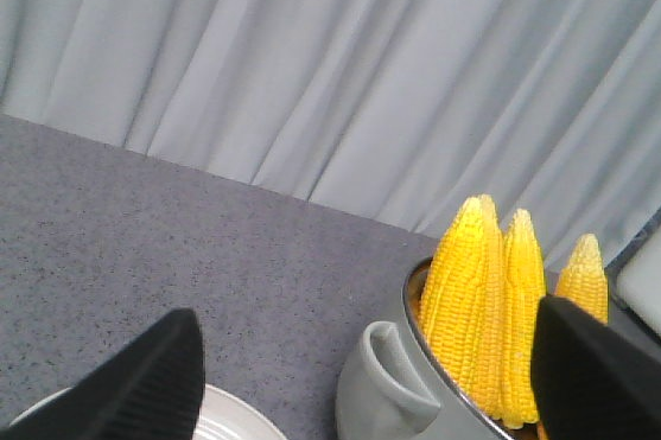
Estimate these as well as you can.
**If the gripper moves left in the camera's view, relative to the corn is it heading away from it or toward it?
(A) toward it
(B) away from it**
(B)

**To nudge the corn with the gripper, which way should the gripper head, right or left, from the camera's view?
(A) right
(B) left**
(A)

